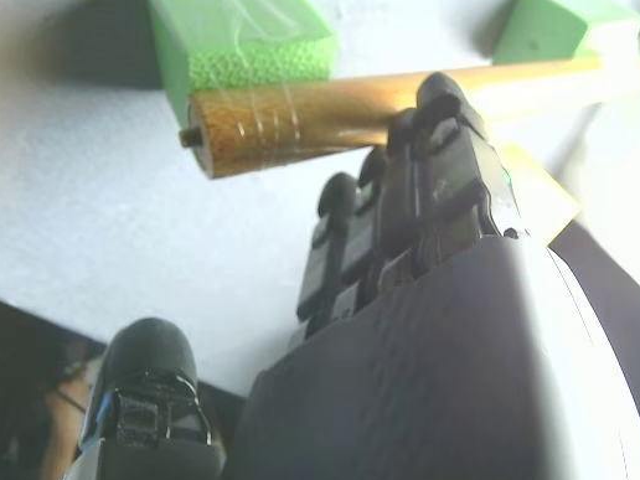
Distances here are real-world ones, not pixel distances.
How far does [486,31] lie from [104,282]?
0.334m

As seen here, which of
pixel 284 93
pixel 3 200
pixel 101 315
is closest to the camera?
pixel 284 93

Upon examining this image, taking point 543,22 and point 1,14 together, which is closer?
point 1,14

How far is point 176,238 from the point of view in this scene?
30.8 cm

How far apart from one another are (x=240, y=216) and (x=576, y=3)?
0.276 meters

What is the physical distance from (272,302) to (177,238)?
180mm

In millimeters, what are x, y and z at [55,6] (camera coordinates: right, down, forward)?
(-106, -93, 168)

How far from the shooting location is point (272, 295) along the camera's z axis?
1.489ft

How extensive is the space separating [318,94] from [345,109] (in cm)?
1.2

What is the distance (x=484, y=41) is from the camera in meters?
0.298

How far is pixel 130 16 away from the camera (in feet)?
0.602

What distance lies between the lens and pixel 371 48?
25.7 centimetres

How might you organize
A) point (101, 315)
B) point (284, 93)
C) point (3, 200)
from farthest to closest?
point (101, 315) → point (3, 200) → point (284, 93)

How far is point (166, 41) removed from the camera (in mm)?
165

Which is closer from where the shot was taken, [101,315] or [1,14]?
[1,14]

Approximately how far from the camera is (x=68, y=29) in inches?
6.93

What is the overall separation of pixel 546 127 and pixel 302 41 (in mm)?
396

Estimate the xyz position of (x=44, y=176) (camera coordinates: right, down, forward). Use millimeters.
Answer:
(-144, -33, 222)

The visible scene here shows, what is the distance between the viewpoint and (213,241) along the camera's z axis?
0.332m

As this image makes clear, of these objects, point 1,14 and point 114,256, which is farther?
point 114,256

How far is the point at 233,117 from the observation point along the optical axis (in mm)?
144

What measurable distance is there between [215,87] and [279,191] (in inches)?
6.70

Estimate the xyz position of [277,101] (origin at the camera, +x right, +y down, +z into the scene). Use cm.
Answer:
(-1.6, -5.1, 15.2)
